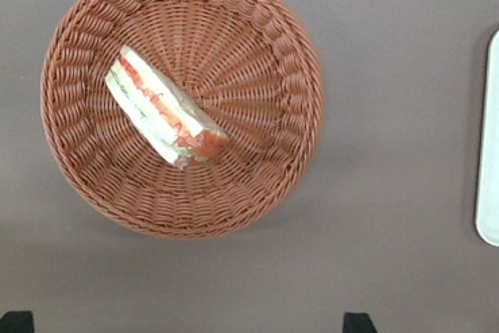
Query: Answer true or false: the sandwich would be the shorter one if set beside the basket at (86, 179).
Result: true
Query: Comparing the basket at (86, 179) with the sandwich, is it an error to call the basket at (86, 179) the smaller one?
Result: yes
